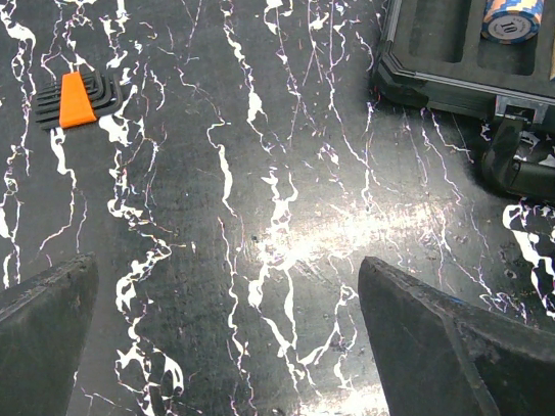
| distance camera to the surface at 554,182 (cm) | 36.0 |
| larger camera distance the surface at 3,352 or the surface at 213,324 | surface at 213,324 |
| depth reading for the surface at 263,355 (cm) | 34.4 |
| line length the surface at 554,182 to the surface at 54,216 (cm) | 40.5 |
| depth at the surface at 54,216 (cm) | 36.4 |
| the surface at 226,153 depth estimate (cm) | 38.2 |
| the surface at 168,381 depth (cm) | 33.7 |
